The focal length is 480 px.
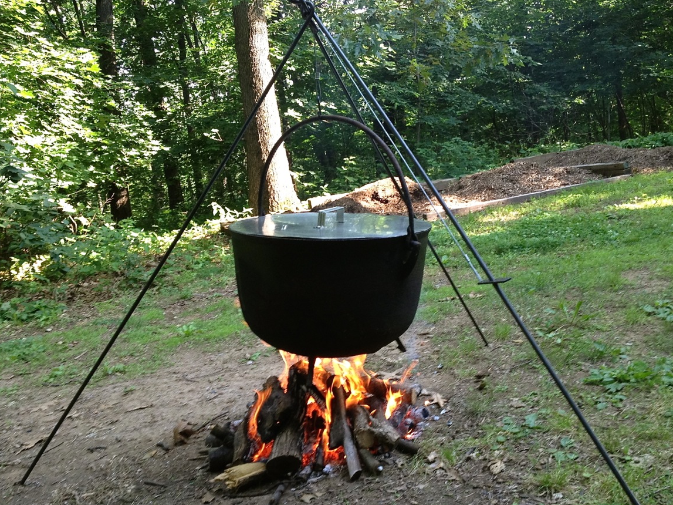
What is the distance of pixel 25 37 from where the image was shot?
7449 mm

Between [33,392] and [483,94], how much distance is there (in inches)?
584

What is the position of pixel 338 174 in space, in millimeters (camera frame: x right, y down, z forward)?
(52, -2167, 13515)

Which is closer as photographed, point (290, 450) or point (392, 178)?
point (290, 450)

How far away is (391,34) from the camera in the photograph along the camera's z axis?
20.3 feet

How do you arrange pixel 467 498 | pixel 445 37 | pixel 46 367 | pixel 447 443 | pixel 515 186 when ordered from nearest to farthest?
pixel 467 498 < pixel 447 443 < pixel 46 367 < pixel 445 37 < pixel 515 186

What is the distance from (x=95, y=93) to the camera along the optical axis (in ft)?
27.6

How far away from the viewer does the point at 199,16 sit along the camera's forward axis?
1257 cm

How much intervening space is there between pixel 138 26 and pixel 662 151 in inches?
479

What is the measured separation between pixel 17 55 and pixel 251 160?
3.38 metres

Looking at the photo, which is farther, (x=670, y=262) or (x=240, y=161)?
(x=240, y=161)

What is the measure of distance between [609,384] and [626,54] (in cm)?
1356

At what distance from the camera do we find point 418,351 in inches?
138

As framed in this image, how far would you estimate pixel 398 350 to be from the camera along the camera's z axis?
11.8 feet

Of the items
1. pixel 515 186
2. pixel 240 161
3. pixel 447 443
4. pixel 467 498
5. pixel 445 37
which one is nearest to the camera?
pixel 467 498

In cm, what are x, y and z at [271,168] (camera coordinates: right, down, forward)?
(-97, -126, 729)

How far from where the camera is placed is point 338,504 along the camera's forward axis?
206 centimetres

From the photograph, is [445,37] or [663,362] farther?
[445,37]

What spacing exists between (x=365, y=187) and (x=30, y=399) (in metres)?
5.93

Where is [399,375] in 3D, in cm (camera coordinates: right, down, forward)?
(42, 82, 318)

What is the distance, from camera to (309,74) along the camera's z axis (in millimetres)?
11411

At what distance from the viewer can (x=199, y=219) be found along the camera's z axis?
11.8 m

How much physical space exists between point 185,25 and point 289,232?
12.5 metres
